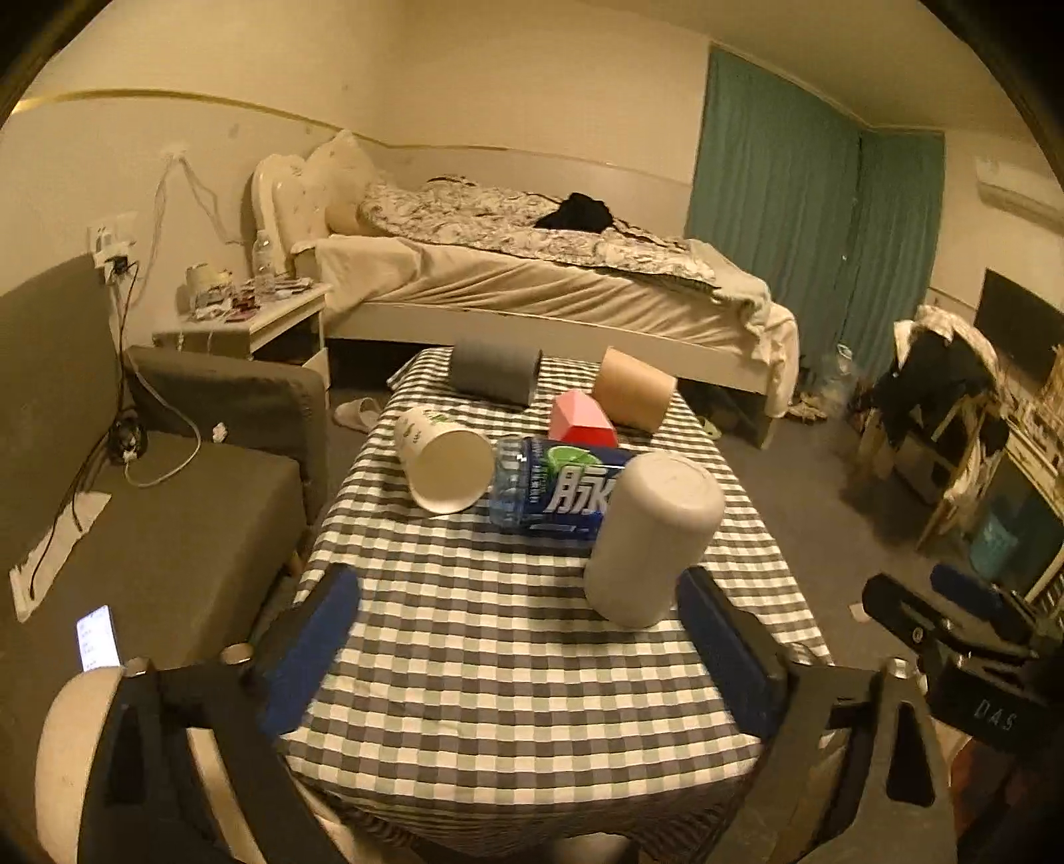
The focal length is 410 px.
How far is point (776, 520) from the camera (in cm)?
117.4
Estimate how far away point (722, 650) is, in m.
0.077
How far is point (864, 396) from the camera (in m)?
1.852
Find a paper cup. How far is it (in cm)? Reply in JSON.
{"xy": [443, 459], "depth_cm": 30.3}
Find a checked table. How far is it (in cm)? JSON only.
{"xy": [498, 664], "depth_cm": 21.8}
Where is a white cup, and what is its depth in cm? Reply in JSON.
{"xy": [651, 539], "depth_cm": 21.2}
